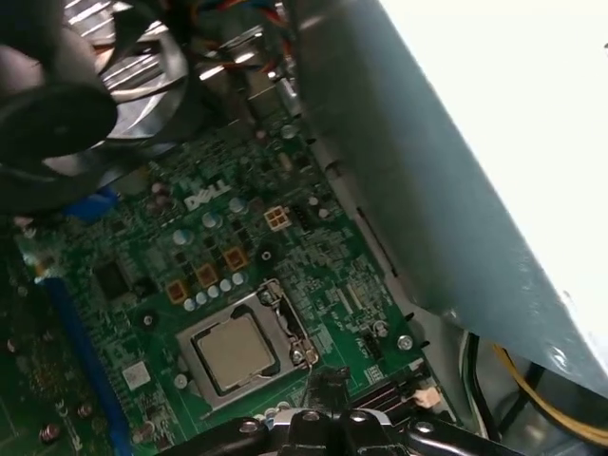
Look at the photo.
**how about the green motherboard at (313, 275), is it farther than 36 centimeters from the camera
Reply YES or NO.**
NO.

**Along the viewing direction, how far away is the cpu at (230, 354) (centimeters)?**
19.8 centimeters.

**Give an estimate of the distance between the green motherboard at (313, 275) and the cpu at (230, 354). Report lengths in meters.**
0.061 meters.

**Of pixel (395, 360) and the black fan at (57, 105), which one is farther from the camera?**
Pixel (395, 360).

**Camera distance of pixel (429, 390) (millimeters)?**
182 millimeters.

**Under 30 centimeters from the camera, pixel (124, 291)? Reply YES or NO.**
YES.

